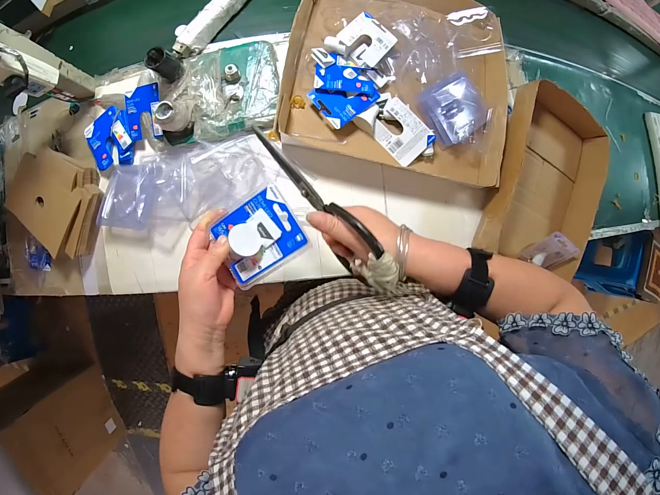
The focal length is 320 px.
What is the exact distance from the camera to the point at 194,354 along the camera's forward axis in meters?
0.305

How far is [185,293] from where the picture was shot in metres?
0.306

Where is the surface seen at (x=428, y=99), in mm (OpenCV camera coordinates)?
(161, -232, 452)

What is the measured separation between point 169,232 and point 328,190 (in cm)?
26.3

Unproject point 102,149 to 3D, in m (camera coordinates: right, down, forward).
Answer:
(-0.376, -0.166, 0.417)

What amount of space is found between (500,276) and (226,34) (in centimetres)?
55.7

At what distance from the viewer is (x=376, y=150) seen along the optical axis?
48.4 centimetres

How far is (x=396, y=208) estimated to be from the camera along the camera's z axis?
1.632 feet

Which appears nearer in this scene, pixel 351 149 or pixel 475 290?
pixel 475 290

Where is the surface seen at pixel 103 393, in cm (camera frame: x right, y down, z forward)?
(-104.3, 70.0, 111.1)

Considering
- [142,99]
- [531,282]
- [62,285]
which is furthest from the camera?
[62,285]

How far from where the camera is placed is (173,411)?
0.293m

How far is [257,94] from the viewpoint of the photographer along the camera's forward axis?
44.5cm

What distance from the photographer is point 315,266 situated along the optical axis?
49.4 centimetres

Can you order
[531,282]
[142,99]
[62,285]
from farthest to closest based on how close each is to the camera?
[62,285], [142,99], [531,282]

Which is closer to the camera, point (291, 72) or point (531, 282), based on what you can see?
point (531, 282)

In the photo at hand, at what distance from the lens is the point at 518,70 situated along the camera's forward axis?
1.625ft

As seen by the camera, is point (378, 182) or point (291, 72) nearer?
point (291, 72)

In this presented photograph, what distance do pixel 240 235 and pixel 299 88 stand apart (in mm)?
280

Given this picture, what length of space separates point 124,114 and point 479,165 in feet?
2.001

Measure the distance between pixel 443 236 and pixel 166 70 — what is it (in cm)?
50.2

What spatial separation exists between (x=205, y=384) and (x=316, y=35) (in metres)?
0.540

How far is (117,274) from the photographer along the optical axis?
0.466m
